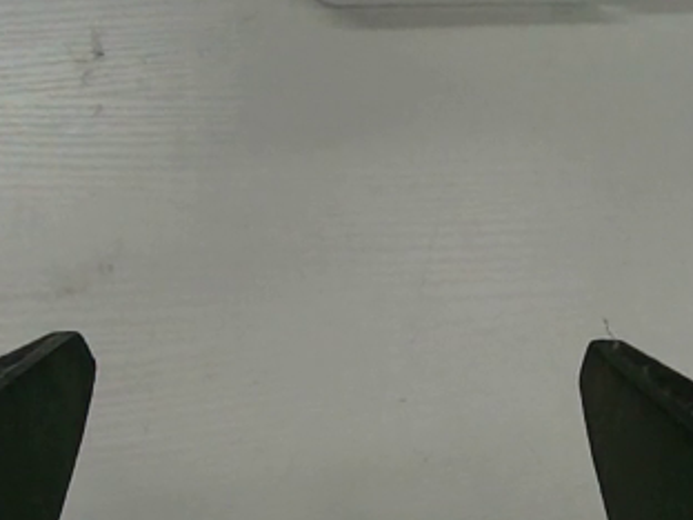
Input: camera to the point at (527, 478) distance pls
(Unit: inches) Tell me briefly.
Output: Close to 14.5 inches.
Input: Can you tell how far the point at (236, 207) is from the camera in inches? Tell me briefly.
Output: The point at (236, 207) sits about 13.5 inches away.
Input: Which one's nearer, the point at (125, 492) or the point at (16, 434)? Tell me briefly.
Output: The point at (16, 434) is closest.
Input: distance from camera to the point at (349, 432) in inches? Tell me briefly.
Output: Depth: 13.8 inches.
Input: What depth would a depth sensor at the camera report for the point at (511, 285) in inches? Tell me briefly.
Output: 14.5 inches from the camera.
